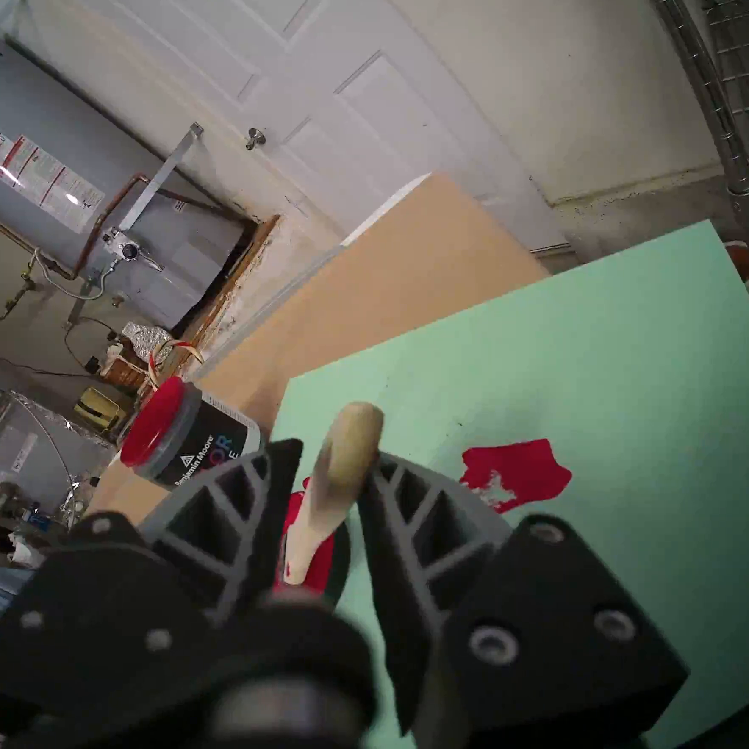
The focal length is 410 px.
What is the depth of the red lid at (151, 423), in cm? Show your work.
Physical size ≈ 6.6 cm
Edge pixels: (127, 465), (179, 378)
Apparent size = √((179 − 127)² + (465 − 378)²) = 101 px
Distance = focal length × physical size / apparent size = 410 × 6.6 / 101 = 26.8 cm
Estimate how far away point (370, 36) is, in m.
0.909
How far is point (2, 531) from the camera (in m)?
1.498
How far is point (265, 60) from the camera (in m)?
1.124
